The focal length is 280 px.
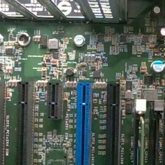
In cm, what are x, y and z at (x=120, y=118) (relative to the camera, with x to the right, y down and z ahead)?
(2.7, 2.5, 19.2)

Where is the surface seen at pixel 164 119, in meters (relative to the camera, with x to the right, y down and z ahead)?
(0.057, 0.026, 0.184)

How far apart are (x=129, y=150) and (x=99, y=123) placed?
29 millimetres

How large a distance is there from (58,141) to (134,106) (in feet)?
0.195

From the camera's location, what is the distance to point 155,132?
18.6 centimetres

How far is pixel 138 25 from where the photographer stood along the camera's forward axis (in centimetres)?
19.2

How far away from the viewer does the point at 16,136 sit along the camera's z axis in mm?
204

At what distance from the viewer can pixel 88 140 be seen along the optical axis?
0.187m

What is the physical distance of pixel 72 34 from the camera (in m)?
0.200

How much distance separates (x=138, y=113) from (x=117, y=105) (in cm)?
1.7

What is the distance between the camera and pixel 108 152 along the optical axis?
0.624 feet

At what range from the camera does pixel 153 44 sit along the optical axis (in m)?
0.191

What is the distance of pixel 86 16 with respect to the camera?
182 mm

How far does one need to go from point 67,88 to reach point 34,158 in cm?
5.5

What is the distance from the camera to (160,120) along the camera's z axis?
7.26 inches

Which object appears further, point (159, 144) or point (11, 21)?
point (11, 21)

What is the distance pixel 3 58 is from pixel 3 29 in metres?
0.021

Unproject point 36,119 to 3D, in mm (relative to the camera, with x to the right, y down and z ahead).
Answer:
(-32, 26, 204)

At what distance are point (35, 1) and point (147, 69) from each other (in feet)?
0.282
